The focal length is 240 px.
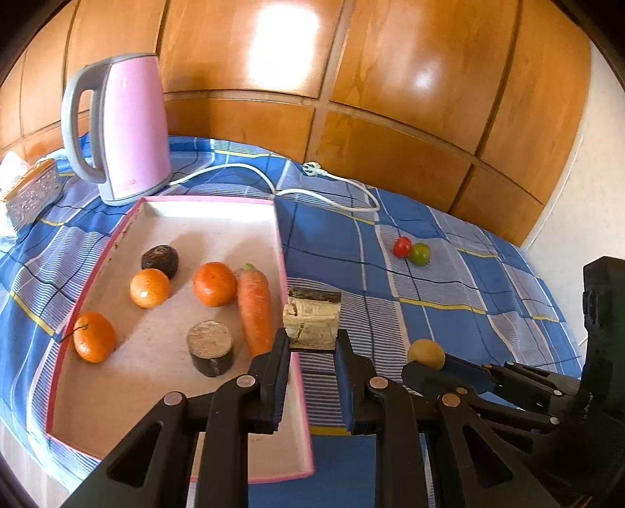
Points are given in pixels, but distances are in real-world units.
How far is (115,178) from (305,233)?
30.7cm

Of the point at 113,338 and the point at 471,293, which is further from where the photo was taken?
the point at 471,293

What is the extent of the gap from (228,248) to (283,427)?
0.20 m

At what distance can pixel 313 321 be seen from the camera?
10.8 cm

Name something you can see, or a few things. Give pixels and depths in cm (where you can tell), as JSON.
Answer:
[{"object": "dark round fruit", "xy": [159, 260], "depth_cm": 19.6}, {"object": "pink kettle", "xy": [125, 128]}, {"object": "carrot", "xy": [255, 308], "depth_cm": 18.3}, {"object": "blue checked cloth", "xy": [449, 281], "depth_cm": 32.0}, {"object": "pink tray", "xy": [274, 236], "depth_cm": 26.5}, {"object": "patterned box", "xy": [31, 192]}]

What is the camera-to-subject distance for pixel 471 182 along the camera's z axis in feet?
1.57

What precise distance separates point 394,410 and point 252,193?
0.33 metres

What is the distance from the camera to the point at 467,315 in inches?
10.87

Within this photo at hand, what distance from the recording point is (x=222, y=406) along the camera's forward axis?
63 mm

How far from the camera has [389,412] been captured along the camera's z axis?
6.2 cm

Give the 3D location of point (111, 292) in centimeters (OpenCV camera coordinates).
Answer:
(-19.4, 2.0, 17.5)

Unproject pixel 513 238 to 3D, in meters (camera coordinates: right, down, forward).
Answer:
(0.671, -0.111, 0.579)

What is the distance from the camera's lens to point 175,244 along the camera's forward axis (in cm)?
24.8

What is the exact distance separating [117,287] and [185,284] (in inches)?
2.97

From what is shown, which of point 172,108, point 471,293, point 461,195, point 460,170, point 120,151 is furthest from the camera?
point 461,195

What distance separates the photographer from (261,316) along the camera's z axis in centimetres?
18.2

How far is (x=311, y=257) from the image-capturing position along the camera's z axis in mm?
290

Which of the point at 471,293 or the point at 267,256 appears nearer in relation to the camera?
the point at 267,256
